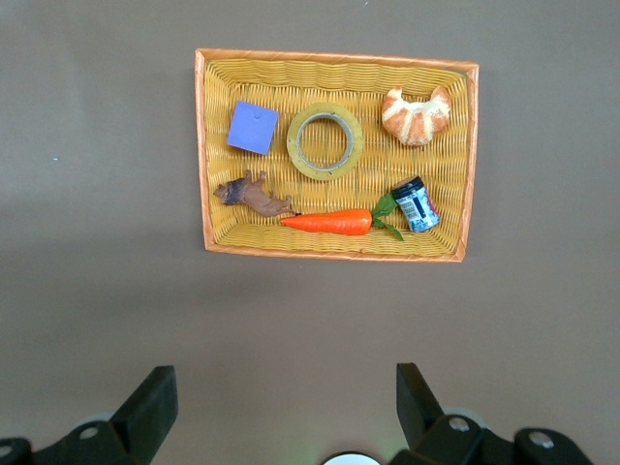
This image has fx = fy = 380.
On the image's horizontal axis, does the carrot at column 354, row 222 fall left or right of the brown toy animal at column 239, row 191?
Right

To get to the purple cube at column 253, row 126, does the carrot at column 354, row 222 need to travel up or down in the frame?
Up

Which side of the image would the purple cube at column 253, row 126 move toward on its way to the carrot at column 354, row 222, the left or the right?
Right

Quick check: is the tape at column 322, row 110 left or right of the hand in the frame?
Right

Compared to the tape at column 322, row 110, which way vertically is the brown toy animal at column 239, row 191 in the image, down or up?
Down

